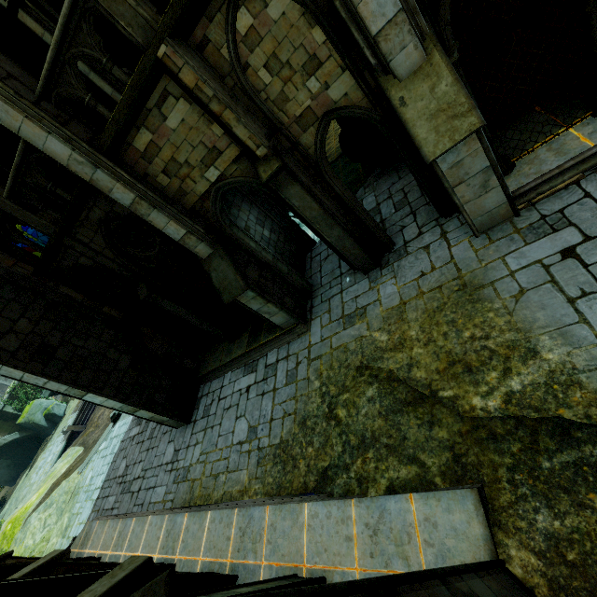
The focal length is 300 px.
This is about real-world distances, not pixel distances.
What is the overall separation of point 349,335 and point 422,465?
3.48 meters

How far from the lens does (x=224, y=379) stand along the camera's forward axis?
11258 mm

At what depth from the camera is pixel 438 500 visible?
14.5 ft

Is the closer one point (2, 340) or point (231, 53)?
point (231, 53)

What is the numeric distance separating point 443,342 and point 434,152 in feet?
11.5

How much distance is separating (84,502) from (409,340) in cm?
1784

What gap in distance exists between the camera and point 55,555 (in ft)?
25.5

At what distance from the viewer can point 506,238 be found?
6117 millimetres

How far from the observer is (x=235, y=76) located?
217 inches

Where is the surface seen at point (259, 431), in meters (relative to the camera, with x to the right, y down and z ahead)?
(-1.09, 3.73, 8.38)

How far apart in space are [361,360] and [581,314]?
4.01 m

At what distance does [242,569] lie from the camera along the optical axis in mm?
6148

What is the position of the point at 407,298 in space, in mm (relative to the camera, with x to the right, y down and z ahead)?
(2594, 11, 7125)

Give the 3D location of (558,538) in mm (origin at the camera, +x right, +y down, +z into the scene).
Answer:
(3041, 2812, 3494)

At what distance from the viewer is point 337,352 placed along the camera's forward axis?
7.84 metres

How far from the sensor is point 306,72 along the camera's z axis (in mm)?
5434

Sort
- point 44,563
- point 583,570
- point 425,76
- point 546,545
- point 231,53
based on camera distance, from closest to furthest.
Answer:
point 583,570 < point 546,545 < point 425,76 < point 231,53 < point 44,563

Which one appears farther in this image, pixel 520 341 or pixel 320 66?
pixel 320 66

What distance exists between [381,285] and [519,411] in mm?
4168

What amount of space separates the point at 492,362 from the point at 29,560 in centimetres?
1716

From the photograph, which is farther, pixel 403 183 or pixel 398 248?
pixel 403 183

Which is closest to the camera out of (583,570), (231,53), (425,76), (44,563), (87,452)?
(583,570)

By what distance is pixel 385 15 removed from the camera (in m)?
4.41
